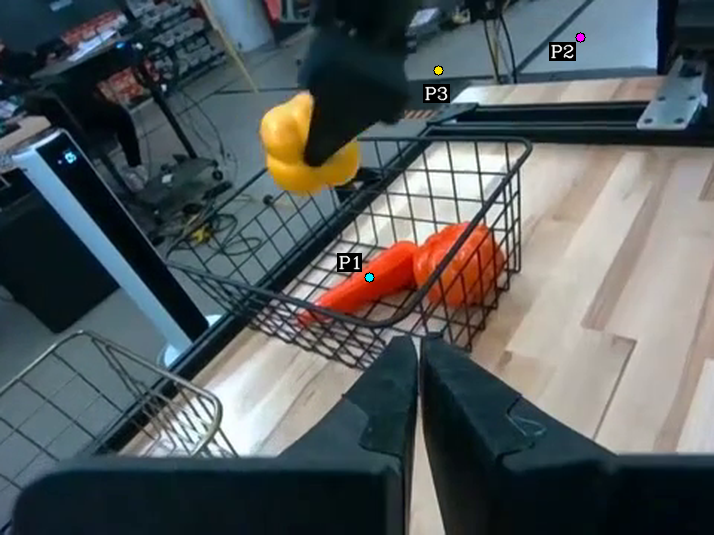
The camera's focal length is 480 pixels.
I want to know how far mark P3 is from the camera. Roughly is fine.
About 3.6 metres from the camera.
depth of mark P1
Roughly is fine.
I'd estimate 0.5 metres.
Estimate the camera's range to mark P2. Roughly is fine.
3.0 metres or so.
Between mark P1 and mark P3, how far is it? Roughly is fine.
roughly 3.5 metres
